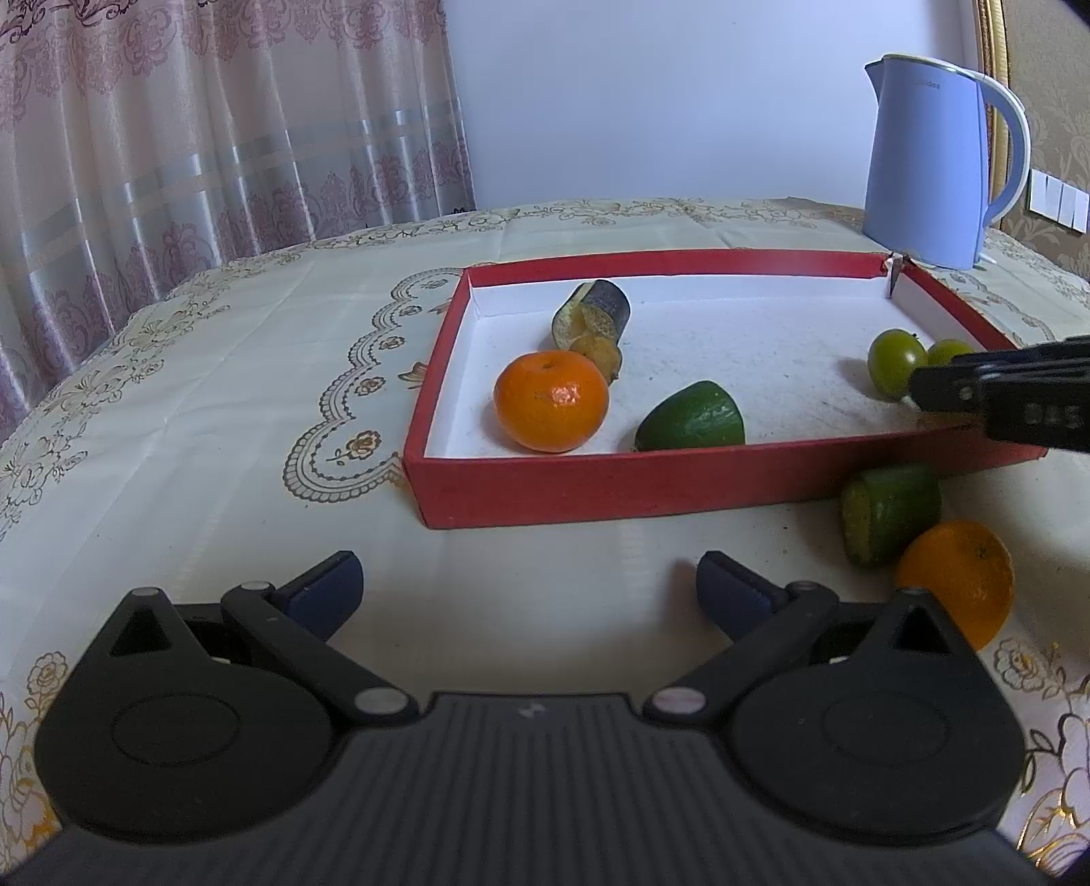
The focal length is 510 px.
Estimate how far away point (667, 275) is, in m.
0.302
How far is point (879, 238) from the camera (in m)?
0.429
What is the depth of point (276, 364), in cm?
30.7
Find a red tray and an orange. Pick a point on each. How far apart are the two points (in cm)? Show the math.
Red tray: at (781, 327), depth ≈ 27.4 cm
Orange: at (550, 398), depth ≈ 18.7 cm
Difference across the image ≈ 15.1 cm
Depth difference = 27.4 - 18.7 = 8.7 cm
Total distance = sqrt(difference across the image^2 + depth difference^2) = sqrt(15.1^2 + 8.7^2) = 17.4 cm
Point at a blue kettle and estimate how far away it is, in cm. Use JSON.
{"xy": [928, 210], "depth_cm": 36.4}
